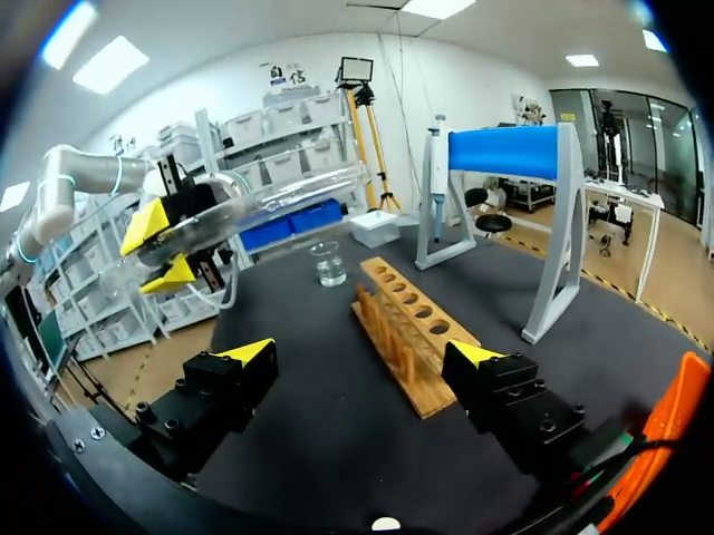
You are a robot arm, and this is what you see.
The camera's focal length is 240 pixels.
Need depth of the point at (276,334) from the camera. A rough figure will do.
It's roughly 0.39 m from the lens.
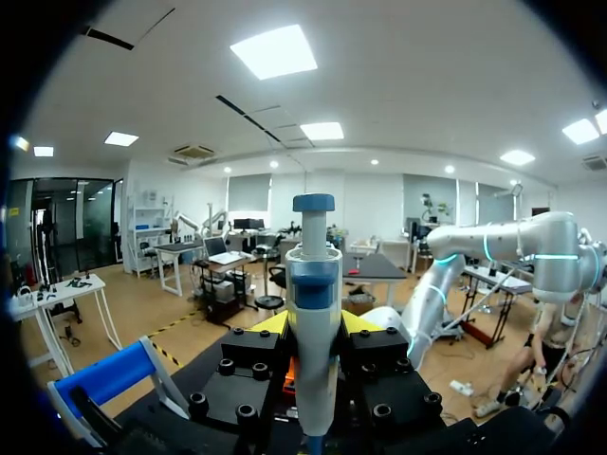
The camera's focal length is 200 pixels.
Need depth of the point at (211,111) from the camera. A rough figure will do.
It's roughly 2.01 m from the lens.
